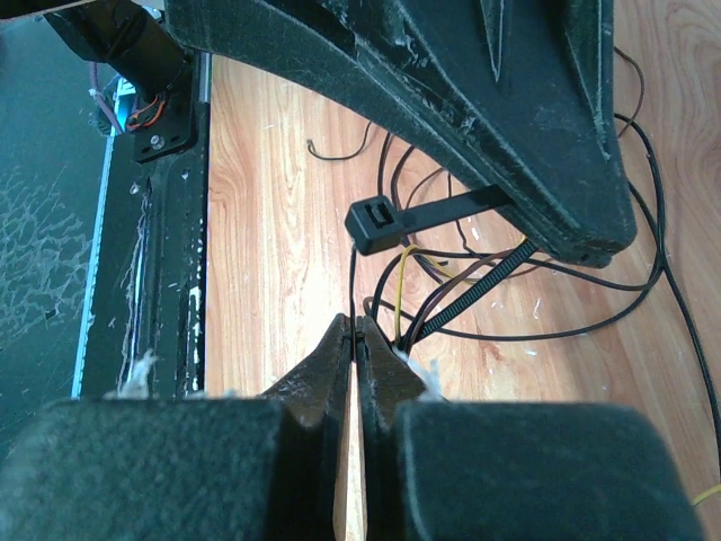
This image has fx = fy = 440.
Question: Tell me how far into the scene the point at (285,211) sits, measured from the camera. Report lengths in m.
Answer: 0.349 metres

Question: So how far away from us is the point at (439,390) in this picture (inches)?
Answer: 10.4 inches

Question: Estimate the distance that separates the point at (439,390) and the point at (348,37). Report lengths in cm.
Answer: 21.5 centimetres

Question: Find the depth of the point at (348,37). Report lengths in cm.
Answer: 9.5 centimetres

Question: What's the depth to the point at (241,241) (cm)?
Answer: 35.5 centimetres

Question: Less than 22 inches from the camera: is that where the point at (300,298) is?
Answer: yes

